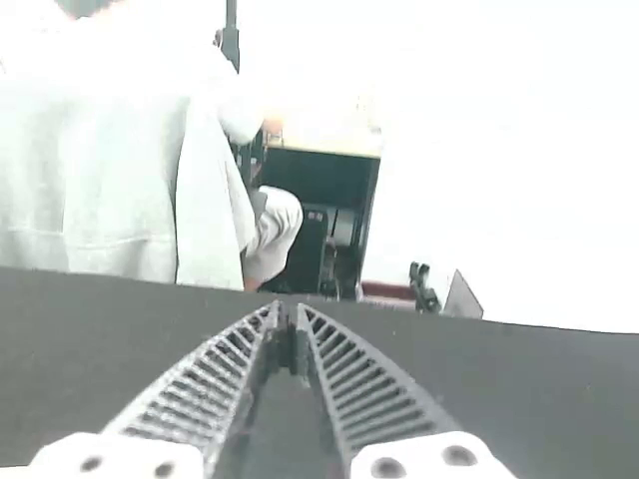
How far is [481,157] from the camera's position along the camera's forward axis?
1899mm

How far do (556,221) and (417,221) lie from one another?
562 mm

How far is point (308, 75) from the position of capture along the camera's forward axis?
2044 mm

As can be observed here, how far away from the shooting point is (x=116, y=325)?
495 millimetres

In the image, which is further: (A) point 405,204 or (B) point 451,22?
(A) point 405,204

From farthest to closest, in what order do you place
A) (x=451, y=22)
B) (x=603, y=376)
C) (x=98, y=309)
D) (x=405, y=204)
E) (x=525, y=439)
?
(x=405, y=204) > (x=451, y=22) > (x=98, y=309) > (x=603, y=376) > (x=525, y=439)

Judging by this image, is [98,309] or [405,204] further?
[405,204]

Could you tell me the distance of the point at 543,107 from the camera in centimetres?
175.8

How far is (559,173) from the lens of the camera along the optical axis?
1.77 meters

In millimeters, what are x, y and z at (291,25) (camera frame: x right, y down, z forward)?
(-99, -896, 1968)

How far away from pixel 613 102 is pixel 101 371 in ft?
6.15

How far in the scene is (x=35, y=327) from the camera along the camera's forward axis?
1.591ft

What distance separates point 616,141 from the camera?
1.67 metres

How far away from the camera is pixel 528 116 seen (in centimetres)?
178.8

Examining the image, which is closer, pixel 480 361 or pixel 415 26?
pixel 480 361

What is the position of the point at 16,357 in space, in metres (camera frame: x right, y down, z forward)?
(-0.291, 0.122, 0.444)

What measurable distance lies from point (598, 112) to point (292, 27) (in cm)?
126.2

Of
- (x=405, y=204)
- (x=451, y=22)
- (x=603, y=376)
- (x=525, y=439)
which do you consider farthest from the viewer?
(x=405, y=204)

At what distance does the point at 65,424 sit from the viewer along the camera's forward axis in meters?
0.38

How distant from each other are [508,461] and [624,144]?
170.6 centimetres

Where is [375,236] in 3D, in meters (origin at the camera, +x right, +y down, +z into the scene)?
(0.304, 0.017, 2.219)

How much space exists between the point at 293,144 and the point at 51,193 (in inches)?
48.81

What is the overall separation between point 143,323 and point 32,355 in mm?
106
